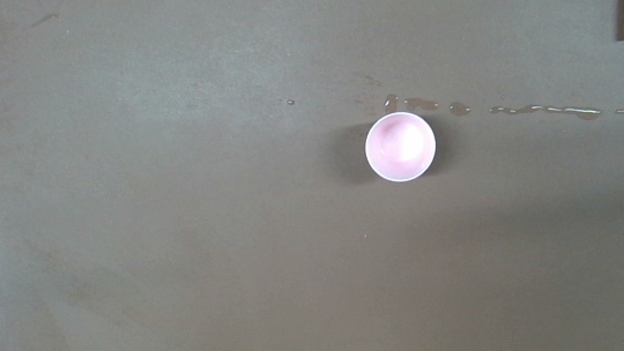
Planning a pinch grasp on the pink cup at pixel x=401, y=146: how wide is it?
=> 8 centimetres
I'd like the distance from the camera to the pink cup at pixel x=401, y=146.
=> 57 centimetres
